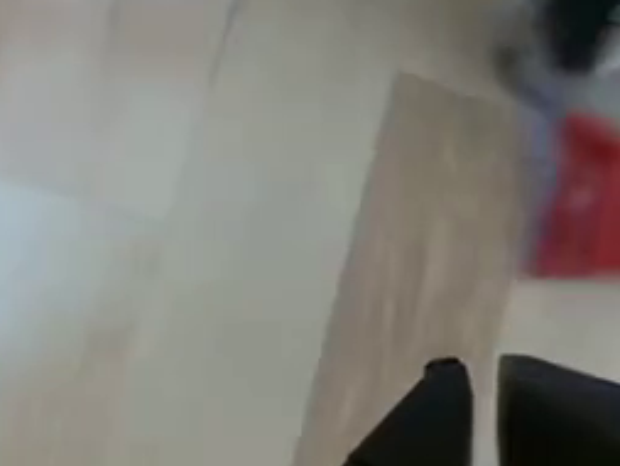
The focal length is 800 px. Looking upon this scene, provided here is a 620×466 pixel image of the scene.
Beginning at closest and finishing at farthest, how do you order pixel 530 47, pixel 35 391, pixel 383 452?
pixel 383 452 < pixel 35 391 < pixel 530 47

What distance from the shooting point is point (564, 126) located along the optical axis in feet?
0.725

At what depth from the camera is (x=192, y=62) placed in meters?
0.199

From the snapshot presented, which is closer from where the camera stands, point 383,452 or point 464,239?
point 383,452

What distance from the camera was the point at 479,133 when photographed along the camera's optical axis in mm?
216

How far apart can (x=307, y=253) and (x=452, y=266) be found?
0.039 meters

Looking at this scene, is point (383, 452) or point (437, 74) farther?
point (437, 74)

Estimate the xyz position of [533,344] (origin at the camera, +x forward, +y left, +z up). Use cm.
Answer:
(20.9, -6.1, -3.0)

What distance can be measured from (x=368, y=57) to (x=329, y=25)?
0.013 metres

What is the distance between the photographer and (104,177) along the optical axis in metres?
0.189

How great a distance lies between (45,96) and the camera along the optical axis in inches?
7.41

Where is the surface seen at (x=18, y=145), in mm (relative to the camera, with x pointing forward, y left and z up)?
(185, 64, 19)

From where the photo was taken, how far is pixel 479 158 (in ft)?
0.703

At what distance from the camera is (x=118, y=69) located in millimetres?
194

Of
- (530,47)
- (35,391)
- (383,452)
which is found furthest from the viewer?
(530,47)

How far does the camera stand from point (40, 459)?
175 mm

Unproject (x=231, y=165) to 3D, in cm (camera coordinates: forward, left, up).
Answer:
(19.7, 1.8, 1.6)

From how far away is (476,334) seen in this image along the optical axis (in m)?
0.205

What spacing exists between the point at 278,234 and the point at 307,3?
6.1 cm

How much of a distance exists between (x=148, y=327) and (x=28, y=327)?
0.082ft

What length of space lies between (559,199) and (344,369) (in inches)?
3.08
